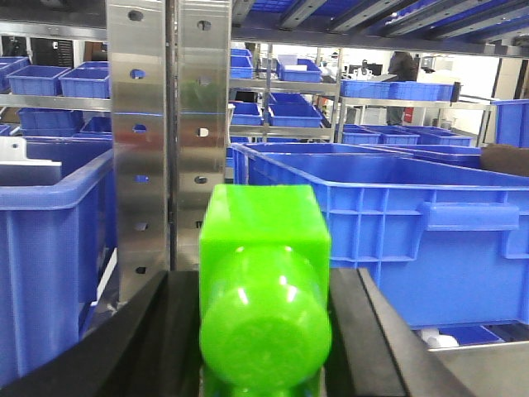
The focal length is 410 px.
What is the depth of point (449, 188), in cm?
41.7
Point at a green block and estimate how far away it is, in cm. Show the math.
Location: (264, 274)
Endpoints: (199, 290), (328, 290)
Size in the image = 328 - 199 = 129 px
Real size ≈ 2.8 cm
Depth = focal length · real size / size in the image = 410 · 2.8 / 129 = 8.9 cm
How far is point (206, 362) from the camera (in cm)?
8.7
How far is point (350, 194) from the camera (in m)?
0.405
